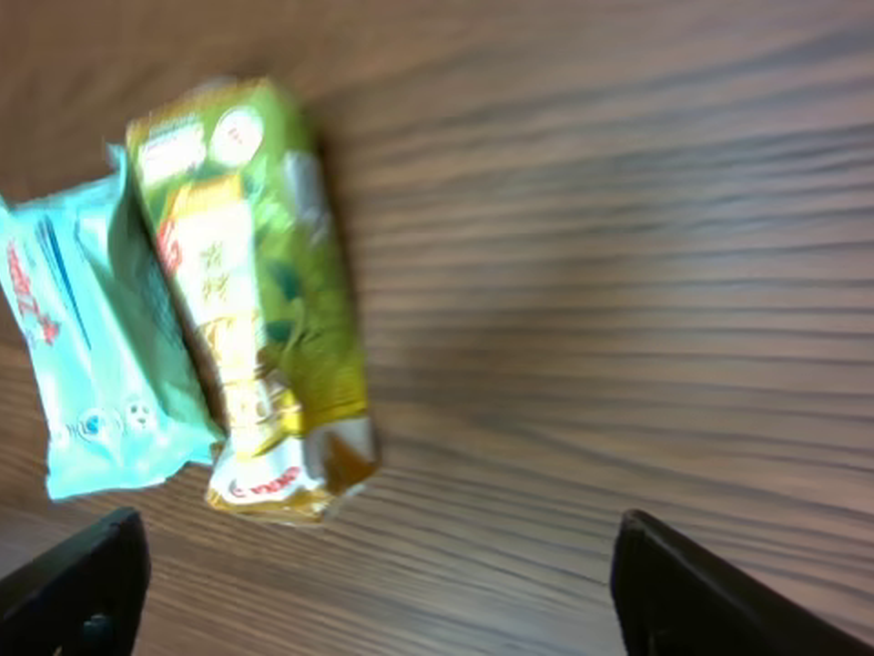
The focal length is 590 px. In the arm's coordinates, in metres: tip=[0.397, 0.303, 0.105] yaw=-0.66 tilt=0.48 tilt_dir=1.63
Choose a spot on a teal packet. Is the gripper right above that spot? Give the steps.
Teal packet: pixel (81, 279)
Where the gripper would land: (483, 410)
Offset right in the image: about -0.139 m
Offset up in the image: about 0.042 m
Image right, in the arm's axes = (cos(yaw), sin(yaw)) = (cos(-0.66), sin(-0.66)) = (0.790, -0.613)
Image up, in the arm's axes = (-sin(yaw), cos(yaw)) = (0.613, 0.790)
Move = offset right * image right + offset up * image up = -0.139 * (0.790, -0.613) + 0.042 * (0.613, 0.790) = (-0.084, 0.118) m
Goal = tip + move = (0.397, 0.303) + (-0.084, 0.118) = (0.313, 0.421) m
Distance to move = sqrt((-0.084)^2 + 0.118^2) = 0.145 m
Lined up (within 0.02 m)? 0.145 >= 0.02, so no
